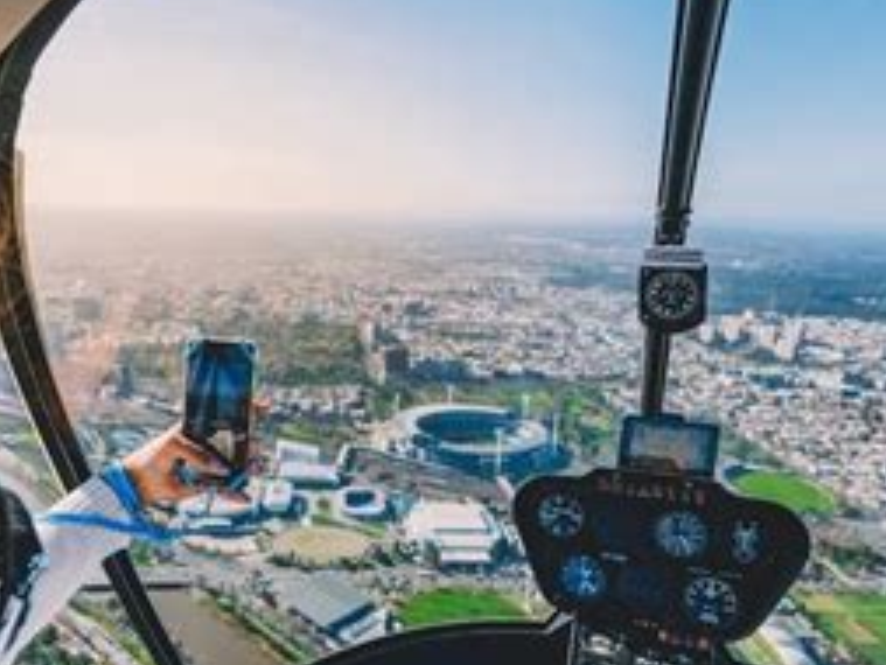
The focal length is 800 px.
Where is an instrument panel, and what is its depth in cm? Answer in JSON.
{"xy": [660, 551], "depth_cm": 102.1}
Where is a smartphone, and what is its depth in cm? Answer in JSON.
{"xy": [222, 397], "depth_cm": 83.9}
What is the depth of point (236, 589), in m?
1.362
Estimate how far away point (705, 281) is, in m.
1.000
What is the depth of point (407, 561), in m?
1.393
